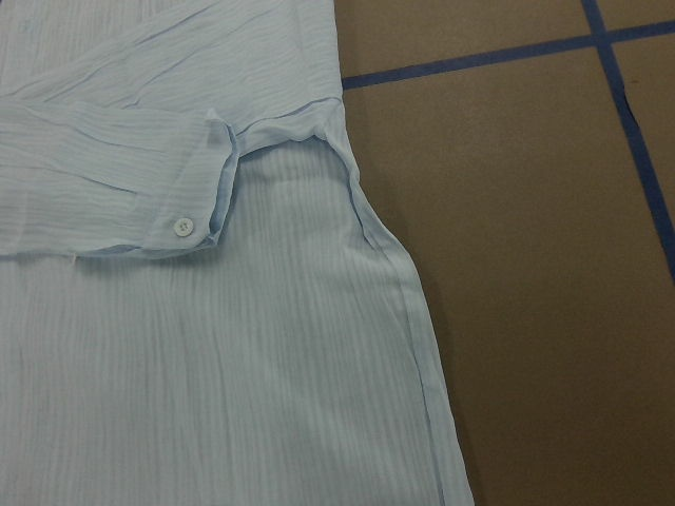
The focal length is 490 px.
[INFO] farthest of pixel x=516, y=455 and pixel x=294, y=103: Pixel x=294, y=103
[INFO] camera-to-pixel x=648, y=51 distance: 32.5 centimetres
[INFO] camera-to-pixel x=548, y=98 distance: 32.4 centimetres
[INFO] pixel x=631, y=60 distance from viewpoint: 32.5 centimetres
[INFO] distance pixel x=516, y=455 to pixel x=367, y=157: 20.1 centimetres
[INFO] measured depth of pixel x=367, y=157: 32.9 centimetres
